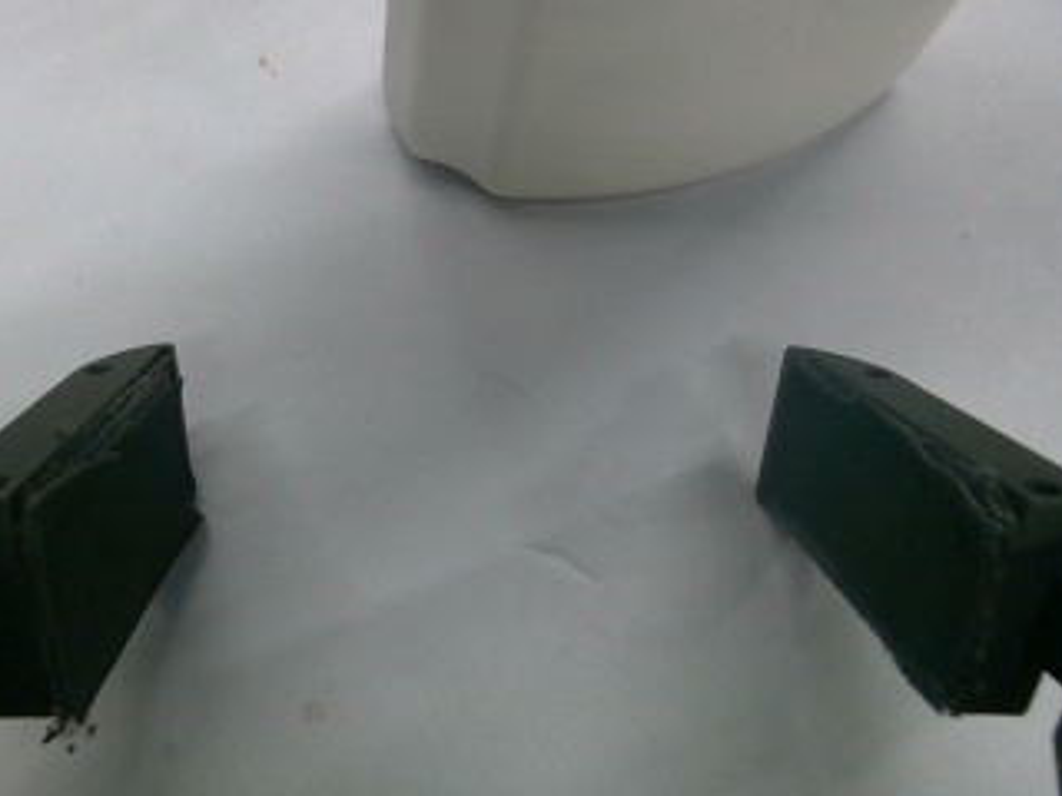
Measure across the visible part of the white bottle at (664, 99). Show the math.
Actual size ≈ 8.6 cm
Endpoints: (386, 99), (871, 99)
Size in pixels = 871 - 386 = 485 px
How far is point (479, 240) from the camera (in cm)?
11.7
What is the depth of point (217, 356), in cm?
10.8
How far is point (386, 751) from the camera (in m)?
0.085
